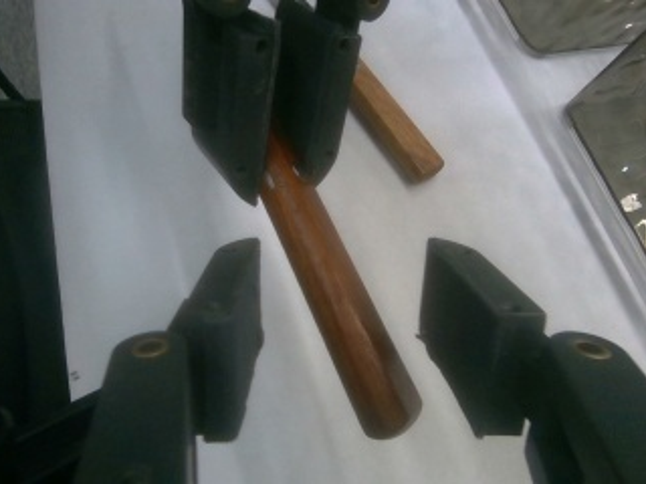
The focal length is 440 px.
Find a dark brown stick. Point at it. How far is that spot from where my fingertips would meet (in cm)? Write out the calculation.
Where the fingertips would meet: pixel (337, 267), depth ~ 11.2 cm
Dark brown stick: pixel (370, 366), depth ~ 8.7 cm
Forward = object depth - fingertip depth = 8.7 - 11.2 = -2.5 cm
Right of the fingertips ~ 0.5 cm
Down from the fingertips ~ 1.8 cm
Straight-line distance = sqrt(forward**2 + right**2 + down**2) = sqrt((-2.5)**2 + 0.5**2 + 1.8**2) = 3.1 cm
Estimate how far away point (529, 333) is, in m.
0.069
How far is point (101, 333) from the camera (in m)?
0.148
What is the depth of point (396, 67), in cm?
21.8
